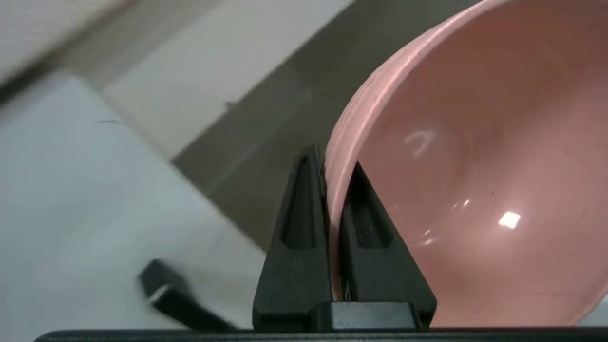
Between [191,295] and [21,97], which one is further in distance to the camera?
[191,295]

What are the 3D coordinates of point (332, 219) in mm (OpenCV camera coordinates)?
(8, 12, 84)

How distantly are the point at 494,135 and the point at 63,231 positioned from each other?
195 mm

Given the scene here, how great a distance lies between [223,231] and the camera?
0.171 meters

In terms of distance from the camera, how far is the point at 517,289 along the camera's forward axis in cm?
14.8

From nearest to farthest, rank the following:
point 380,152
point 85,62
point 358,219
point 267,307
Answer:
point 267,307 < point 358,219 < point 85,62 < point 380,152

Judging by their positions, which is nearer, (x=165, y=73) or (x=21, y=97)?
(x=21, y=97)

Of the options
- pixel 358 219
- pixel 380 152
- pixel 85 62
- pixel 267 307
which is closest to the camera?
pixel 267 307

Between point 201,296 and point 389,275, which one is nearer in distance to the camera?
point 389,275

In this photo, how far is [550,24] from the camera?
109 millimetres

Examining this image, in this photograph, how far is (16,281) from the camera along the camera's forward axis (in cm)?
11.9

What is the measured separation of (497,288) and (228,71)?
17.0 cm

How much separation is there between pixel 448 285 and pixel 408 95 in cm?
9.4

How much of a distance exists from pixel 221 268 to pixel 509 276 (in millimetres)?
148

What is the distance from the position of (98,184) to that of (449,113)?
156 mm

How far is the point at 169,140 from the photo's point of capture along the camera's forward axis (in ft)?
0.481

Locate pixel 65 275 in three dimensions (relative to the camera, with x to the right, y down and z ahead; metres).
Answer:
(-0.099, 0.041, 0.129)

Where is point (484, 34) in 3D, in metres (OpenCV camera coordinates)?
(0.065, -0.051, 0.113)

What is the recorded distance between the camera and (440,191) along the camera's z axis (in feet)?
0.519

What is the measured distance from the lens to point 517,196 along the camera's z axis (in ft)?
0.510

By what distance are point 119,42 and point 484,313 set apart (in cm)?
19.3

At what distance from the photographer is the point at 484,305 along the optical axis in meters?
0.147

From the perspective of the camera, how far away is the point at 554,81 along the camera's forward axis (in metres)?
0.130
